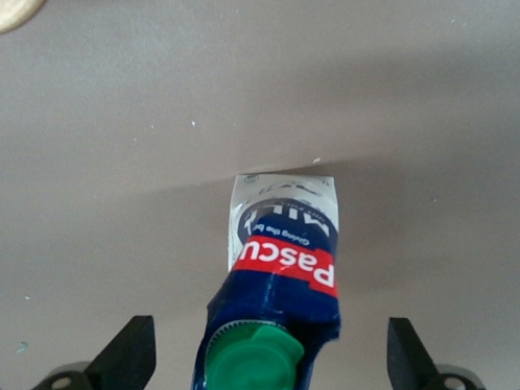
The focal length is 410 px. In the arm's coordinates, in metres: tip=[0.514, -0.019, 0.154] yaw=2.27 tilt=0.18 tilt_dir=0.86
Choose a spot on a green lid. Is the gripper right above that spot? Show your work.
Green lid: at (253, 359)
Where the gripper would land: (271, 341)
Gap right in the image ≈ -0.004 m
Gap up in the image ≈ 0.014 m, after correcting for the viewing angle (in raw pixels, the point is below the landing spot)
Image right, in the arm's axes = (cos(yaw), sin(yaw)) = (cos(2.27), sin(2.27)) = (-0.644, 0.765)
Image up, in the arm's axes = (-sin(yaw), cos(yaw)) = (-0.765, -0.644)
Move = gap right × image right + gap up × image up = -0.004 × (-0.644, 0.765) + 0.014 × (-0.765, -0.644) = (-0.008, -0.012) m
Target = tip + move = (0.514, -0.019) + (-0.008, -0.012) = (0.506, -0.031) m
Distance to move = √((-0.008)² + (-0.012)²) = 0.014 m
Lined up (within 0.02 m)? 0.014 < 0.02, so yes
